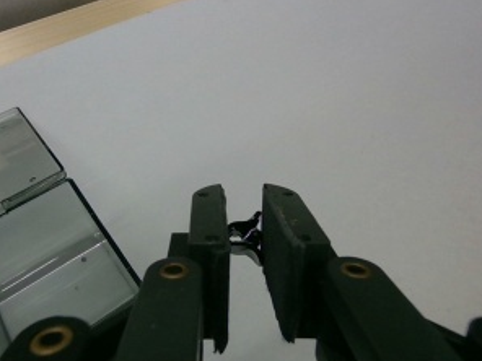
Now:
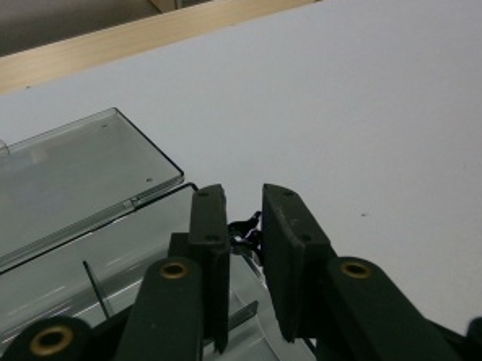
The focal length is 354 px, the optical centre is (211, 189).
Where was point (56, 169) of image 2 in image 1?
out of view
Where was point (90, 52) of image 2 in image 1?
[0, 52]
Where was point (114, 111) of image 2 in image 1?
[17, 111]
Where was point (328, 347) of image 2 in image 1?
on the gripper
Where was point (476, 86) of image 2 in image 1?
[389, 57]
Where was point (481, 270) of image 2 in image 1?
[381, 239]
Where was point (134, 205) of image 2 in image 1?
[5, 208]
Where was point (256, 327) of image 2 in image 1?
hidden
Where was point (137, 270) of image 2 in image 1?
[30, 274]
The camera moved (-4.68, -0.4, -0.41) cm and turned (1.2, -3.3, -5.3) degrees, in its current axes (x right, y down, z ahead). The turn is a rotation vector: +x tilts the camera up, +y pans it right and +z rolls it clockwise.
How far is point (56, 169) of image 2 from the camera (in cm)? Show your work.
Same point in image 1: out of view, so can't triangulate
Depth: about 23.1 cm
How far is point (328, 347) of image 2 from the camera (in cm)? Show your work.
Same point in image 1: it moves with the camera, so can't triangulate
Depth: about 7.2 cm
